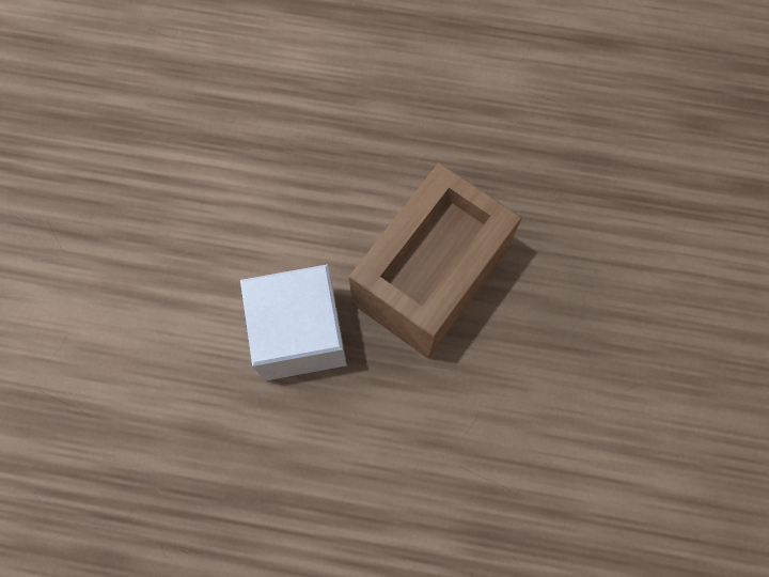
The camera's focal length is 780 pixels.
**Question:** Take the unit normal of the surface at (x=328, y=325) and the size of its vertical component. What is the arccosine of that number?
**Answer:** about 0 degrees

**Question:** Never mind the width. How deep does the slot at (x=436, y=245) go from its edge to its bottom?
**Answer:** about 1.2 cm

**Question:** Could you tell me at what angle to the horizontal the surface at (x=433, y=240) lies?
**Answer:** about 0 degrees

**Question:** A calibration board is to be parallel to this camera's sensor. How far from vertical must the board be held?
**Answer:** about 73 degrees

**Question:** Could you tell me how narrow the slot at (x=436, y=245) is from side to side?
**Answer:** about 2.0 cm

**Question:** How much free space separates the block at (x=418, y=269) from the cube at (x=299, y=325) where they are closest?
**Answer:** about 0.7 cm

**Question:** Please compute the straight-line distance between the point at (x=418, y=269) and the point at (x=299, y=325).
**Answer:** about 5.3 cm

